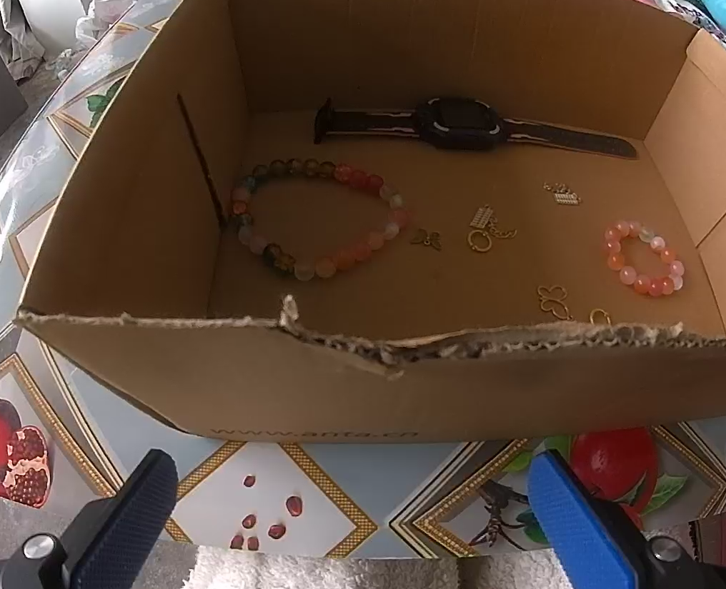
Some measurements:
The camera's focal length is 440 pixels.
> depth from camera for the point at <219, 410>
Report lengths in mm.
121 mm
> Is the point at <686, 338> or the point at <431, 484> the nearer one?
The point at <686, 338>
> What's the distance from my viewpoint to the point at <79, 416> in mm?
170 mm
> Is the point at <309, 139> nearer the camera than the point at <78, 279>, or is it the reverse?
The point at <78, 279>
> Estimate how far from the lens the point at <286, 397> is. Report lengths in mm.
106 mm
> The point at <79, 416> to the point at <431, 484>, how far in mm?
164 mm
